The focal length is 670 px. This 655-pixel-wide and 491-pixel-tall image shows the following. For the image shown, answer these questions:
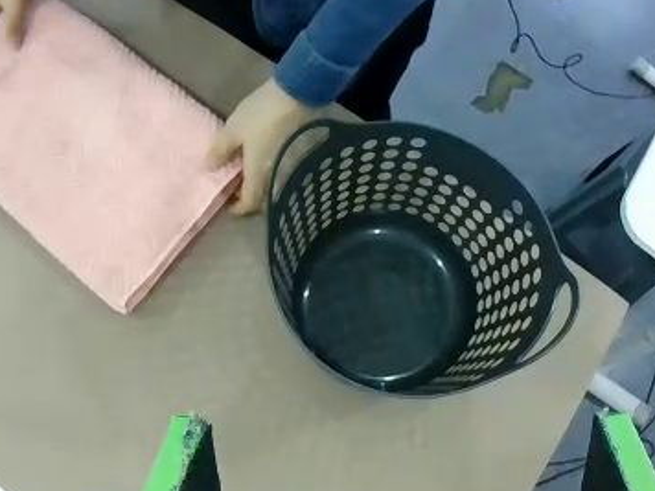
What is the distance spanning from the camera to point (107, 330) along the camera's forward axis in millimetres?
704

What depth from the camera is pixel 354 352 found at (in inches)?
28.19

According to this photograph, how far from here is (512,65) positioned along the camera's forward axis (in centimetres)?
192.0

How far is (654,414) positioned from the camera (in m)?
1.611

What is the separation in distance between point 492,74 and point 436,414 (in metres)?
1.436

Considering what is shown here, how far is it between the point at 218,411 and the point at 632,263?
45.26 inches

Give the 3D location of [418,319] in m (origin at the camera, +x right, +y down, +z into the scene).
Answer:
(0.101, 0.082, 0.732)

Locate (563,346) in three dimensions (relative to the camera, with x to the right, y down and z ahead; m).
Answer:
(0.277, 0.119, 0.740)

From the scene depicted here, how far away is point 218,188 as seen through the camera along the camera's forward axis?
2.385ft

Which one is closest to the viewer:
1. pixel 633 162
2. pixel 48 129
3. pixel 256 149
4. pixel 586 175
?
pixel 256 149

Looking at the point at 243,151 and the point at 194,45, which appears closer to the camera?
the point at 243,151

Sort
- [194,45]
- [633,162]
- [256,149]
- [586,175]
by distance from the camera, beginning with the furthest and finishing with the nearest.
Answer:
1. [586,175]
2. [633,162]
3. [194,45]
4. [256,149]

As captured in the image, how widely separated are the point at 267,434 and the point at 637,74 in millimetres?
1832

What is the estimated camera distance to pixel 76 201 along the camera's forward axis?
719mm

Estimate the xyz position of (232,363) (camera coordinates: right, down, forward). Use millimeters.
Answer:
(-103, 126, 704)

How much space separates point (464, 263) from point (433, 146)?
167 millimetres

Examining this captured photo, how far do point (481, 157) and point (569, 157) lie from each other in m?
1.392

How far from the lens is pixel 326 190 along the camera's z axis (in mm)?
647

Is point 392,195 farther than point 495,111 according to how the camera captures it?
No

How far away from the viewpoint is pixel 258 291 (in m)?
0.731

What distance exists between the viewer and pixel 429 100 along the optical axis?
185.8 cm

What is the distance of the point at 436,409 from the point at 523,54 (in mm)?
1533

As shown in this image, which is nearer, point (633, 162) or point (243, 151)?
point (243, 151)
